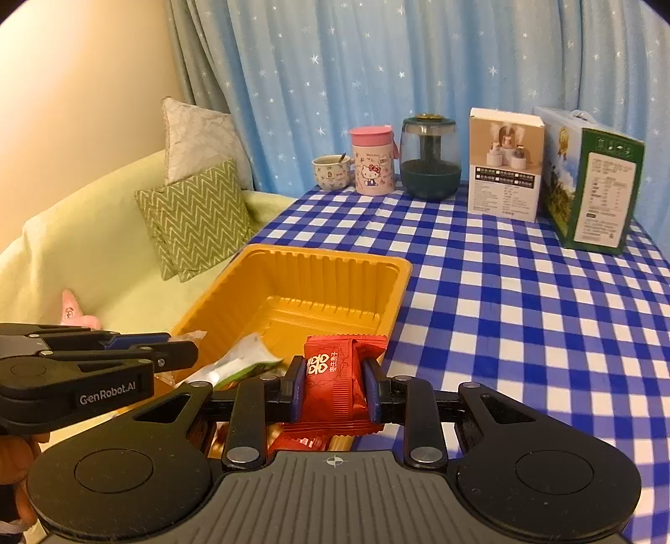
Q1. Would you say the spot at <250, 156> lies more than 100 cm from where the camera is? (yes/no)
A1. Yes.

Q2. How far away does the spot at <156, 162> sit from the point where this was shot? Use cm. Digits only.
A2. 107.1

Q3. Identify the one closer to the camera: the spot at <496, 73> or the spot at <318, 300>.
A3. spot at <318, 300>

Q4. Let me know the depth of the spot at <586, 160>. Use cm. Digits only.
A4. 30.9

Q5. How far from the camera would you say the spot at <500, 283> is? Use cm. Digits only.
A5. 36.8

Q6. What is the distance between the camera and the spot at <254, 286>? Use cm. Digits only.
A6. 39.1

